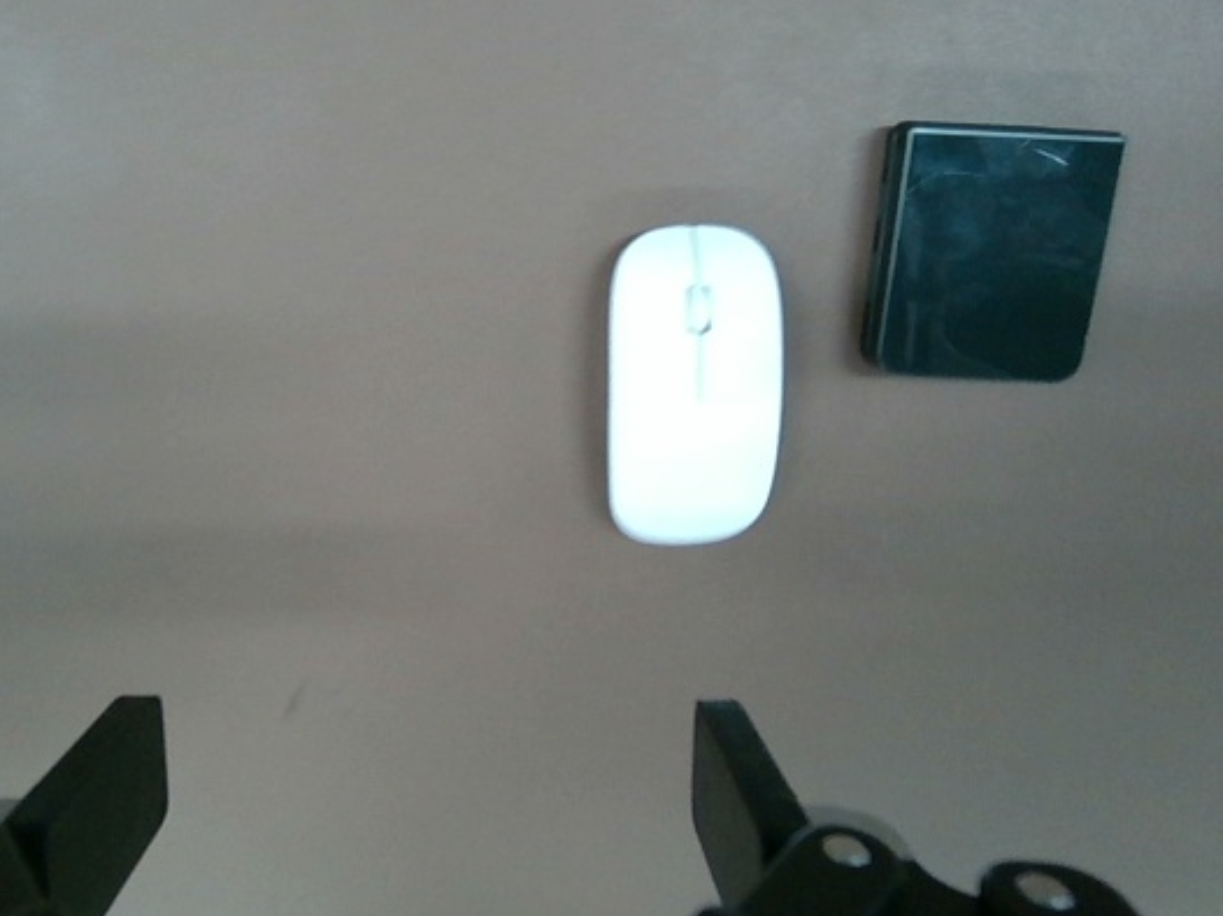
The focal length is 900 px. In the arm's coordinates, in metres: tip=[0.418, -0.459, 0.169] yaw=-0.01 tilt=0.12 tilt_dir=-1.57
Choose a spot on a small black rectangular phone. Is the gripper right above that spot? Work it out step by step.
Small black rectangular phone: pixel (993, 217)
Going straight down, the gripper lands at: (457, 488)
Error right in the picture ≈ 0.180 m
Error up in the picture ≈ 0.094 m
Picture right, in the arm's axes = (cos(yaw), sin(yaw)) = (cos(-0.01), sin(-0.01)) = (1.000, -0.010)
Picture up, in the arm's axes = (-sin(yaw), cos(yaw)) = (0.010, 1.000)
Move = error right · picture right + error up · picture up = 0.180 · (1.000, -0.010) + 0.094 · (0.010, 1.000) = (0.181, 0.092) m
Target = tip + move = (0.418, -0.459) + (0.181, 0.092) = (0.599, -0.367) m
Length of the move = √(0.181² + 0.092²) = 0.203 m
Lined up (within 0.02 m)? 0.203 ≥ 0.02, so no
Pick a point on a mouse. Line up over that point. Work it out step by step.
Mouse: pixel (694, 294)
Going straight down, the gripper lands at: (457, 488)
Error right in the picture ≈ 0.079 m
Error up in the picture ≈ 0.071 m
Picture right, in the arm's axes = (cos(yaw), sin(yaw)) = (cos(-0.01), sin(-0.01)) = (1.000, -0.010)
Picture up, in the arm's axes = (-sin(yaw), cos(yaw)) = (0.010, 1.000)
Move = error right · picture right + error up · picture up = 0.079 · (1.000, -0.010) + 0.071 · (0.010, 1.000) = (0.080, 0.070) m
Target = tip + move = (0.418, -0.459) + (0.080, 0.070) = (0.498, -0.389) m
Length of the move = √(0.080² + 0.070²) = 0.106 m
Already lined up (within 0.02 m)? 0.106 ≥ 0.02, so no
